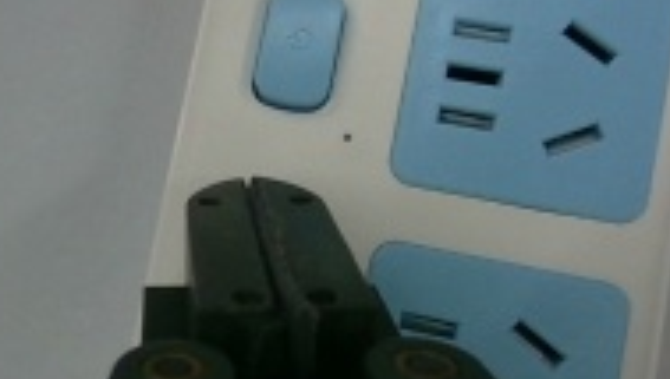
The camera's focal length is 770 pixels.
<question>Camera-wise, the spot at [469, 370] or the spot at [235, 139], which is closer?</question>
<answer>Pretty sure it's the spot at [469, 370].</answer>
<question>What distance is there between the spot at [65, 221] and the spot at [611, 370] (centimetres)?</question>
<answer>9.5 cm or so.</answer>
<question>Distance, the spot at [101, 1] to the spot at [327, 58] (centimetres)?</question>
<answer>approx 5.7 cm</answer>
<question>What depth does the camera see the spot at [65, 221] at (centimetres)?</question>
<answer>About 14.2 cm from the camera.</answer>
<question>Say how far the spot at [469, 370] is from the spot at [235, 139]. (Unit: centimetres)</question>
<answer>I get 5.8 cm.</answer>
<question>Depth reading at the spot at [101, 1] (centimetres)?</question>
<answer>14.7 cm, roughly.</answer>
